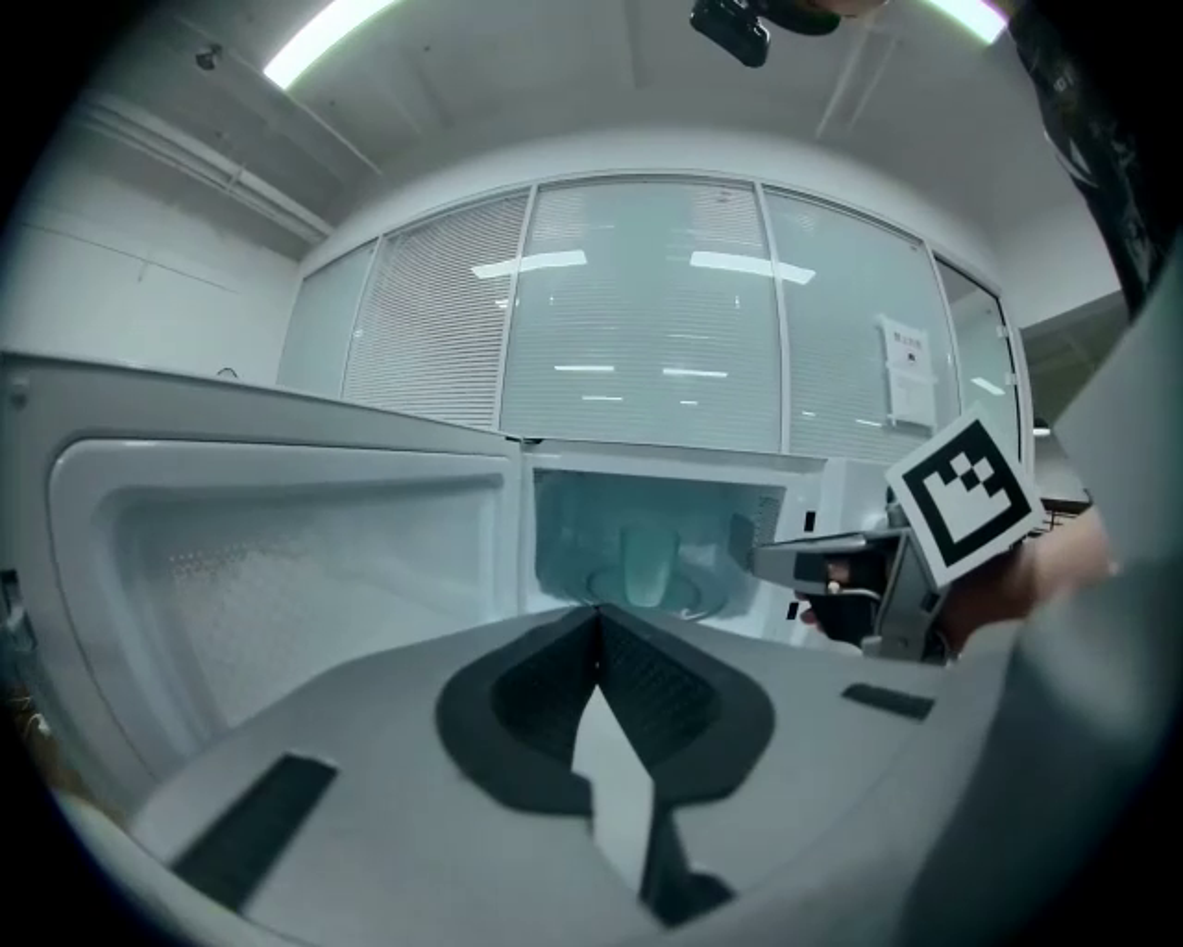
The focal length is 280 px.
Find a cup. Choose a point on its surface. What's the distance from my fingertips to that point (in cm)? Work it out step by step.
Where the fingertips would meet: at (613, 600), depth ≈ 11.0 cm
Cup: at (653, 566), depth ≈ 32.7 cm
Ahead = object depth - fingertip depth = 32.7 - 11.0 = 21.7 cm
Right of the fingertips ≈ 6.5 cm
Down from the fingertips ≈ 6.3 cm
Straight-line distance = √(ahead² + right² + down²) = √(21.7² + 6.5² + 6.3²) = 23.5 cm
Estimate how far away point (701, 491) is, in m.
0.31
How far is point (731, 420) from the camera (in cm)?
92.0
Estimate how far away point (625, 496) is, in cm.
32.5
